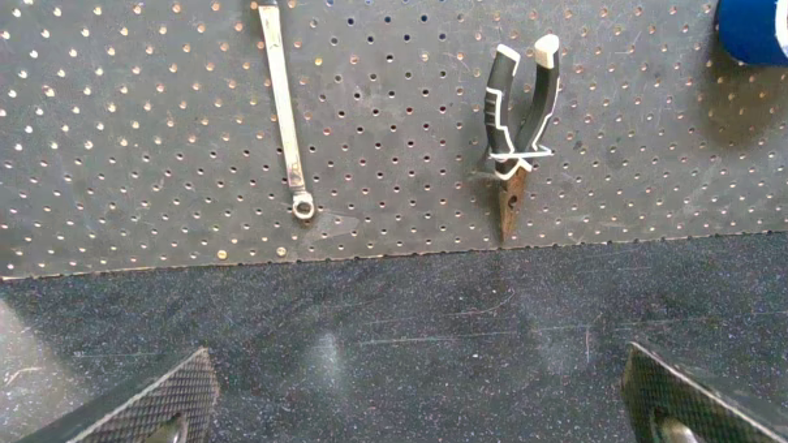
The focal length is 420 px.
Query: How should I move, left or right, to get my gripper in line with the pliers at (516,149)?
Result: right
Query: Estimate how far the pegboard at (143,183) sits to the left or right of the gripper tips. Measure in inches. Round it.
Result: left 9 in
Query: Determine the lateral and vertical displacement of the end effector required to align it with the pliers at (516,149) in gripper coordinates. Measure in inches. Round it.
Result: right 3 in; down 1 in
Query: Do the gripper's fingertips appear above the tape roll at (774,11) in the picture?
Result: no
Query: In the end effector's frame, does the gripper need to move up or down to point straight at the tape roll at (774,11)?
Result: up
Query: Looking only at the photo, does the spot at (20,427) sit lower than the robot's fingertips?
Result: yes
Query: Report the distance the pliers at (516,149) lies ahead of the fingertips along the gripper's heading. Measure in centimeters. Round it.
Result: ~24 cm
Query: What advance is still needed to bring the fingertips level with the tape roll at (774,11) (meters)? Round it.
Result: ~0.24 m
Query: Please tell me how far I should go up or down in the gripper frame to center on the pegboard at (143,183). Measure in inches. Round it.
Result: down 2 in
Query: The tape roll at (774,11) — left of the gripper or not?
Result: no
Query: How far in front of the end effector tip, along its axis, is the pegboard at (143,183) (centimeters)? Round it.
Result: ~23 cm
